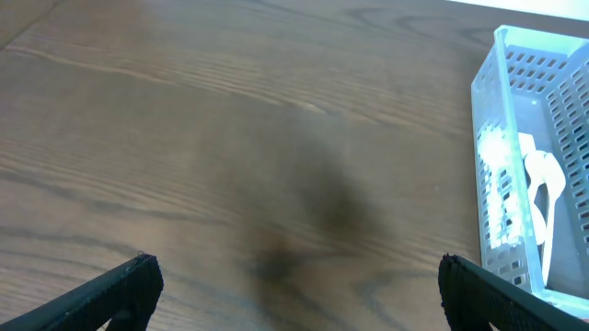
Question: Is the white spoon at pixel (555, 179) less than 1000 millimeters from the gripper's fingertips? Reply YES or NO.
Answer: YES

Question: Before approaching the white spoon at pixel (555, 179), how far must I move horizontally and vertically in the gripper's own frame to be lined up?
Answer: right: 303 millimeters; down: 95 millimeters

